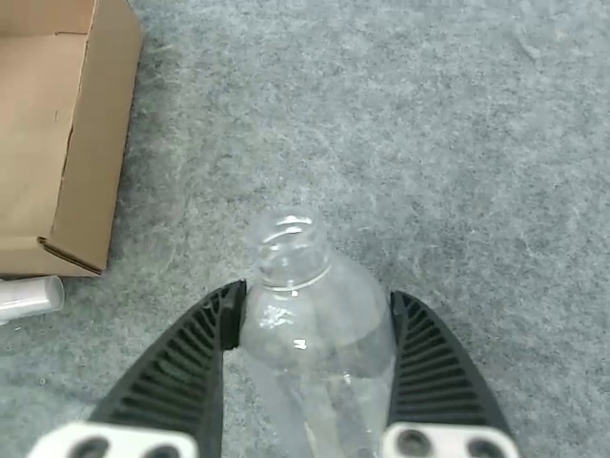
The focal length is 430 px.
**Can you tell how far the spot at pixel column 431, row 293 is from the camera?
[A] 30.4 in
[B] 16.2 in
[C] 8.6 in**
[C] 8.6 in

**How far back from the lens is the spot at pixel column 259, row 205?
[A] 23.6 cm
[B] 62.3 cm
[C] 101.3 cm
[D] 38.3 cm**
[A] 23.6 cm

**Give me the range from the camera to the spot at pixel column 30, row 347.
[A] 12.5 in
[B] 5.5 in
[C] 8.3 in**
[C] 8.3 in

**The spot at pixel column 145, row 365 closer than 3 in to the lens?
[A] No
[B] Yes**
[A] No

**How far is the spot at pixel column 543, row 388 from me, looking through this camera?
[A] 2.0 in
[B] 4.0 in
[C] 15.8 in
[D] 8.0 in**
[D] 8.0 in

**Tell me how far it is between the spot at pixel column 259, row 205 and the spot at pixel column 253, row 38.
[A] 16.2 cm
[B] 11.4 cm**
[B] 11.4 cm

